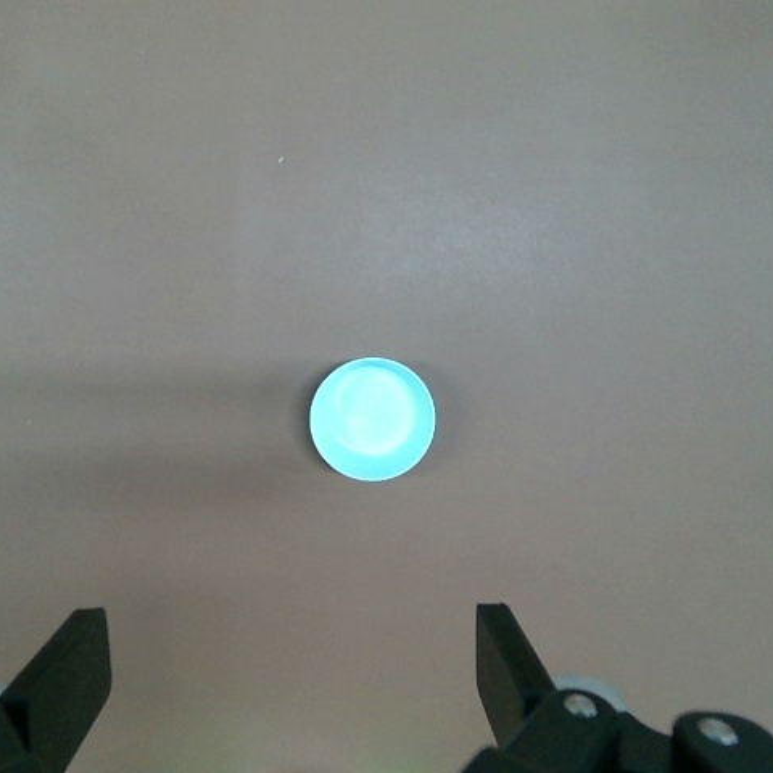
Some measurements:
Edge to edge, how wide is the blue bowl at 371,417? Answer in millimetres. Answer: 124 mm
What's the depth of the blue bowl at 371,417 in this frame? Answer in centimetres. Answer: 63.3 cm
